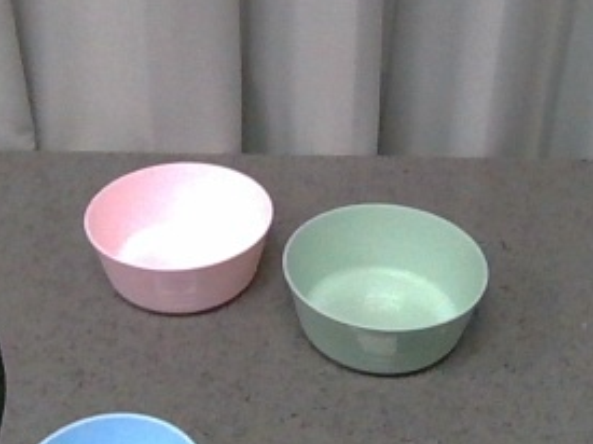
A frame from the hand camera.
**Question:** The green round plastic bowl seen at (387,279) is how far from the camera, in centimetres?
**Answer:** 55.2 cm

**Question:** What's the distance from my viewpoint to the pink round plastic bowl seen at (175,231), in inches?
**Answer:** 23.7 in

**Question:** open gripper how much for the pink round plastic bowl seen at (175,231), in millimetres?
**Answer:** 112 mm

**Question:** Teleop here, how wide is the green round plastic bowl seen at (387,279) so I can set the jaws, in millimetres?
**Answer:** 113 mm

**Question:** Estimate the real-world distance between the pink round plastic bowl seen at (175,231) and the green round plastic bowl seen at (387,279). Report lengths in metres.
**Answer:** 0.152 m

